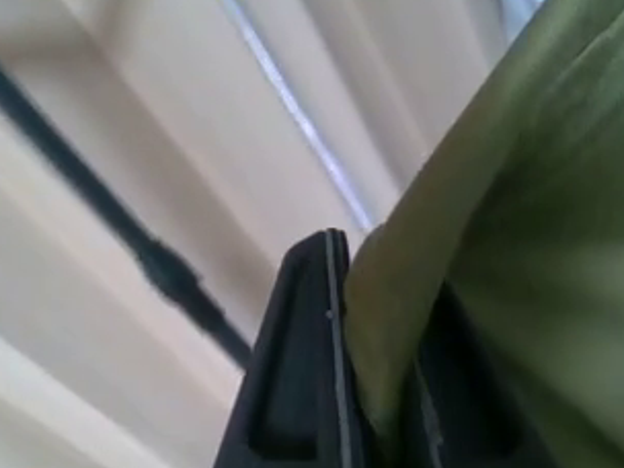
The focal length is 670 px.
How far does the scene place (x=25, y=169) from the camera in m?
0.681

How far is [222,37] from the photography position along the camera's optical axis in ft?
2.093

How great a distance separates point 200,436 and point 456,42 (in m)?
0.667

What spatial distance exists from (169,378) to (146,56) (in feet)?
1.518

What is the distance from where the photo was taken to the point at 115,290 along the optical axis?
2.651ft

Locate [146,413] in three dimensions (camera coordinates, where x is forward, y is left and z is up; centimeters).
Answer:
(92.6, 23.6, -25.5)

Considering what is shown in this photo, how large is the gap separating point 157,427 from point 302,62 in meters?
0.571

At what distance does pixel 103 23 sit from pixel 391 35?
27.7cm

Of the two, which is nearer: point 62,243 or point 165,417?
point 62,243

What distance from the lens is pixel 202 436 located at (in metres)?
1.003

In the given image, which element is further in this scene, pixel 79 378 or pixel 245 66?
pixel 79 378

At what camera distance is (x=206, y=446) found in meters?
1.016

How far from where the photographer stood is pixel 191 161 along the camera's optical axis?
28.58 inches

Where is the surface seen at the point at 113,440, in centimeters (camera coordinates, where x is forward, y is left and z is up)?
(92.8, 28.5, -29.4)

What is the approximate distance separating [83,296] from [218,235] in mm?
178

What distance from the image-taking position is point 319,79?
677mm

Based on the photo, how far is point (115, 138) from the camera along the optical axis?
0.680m

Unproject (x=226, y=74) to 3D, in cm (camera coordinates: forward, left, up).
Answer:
(66.2, 8.5, 15.2)

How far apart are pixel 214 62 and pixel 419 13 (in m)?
0.210

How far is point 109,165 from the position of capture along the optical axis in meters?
0.686
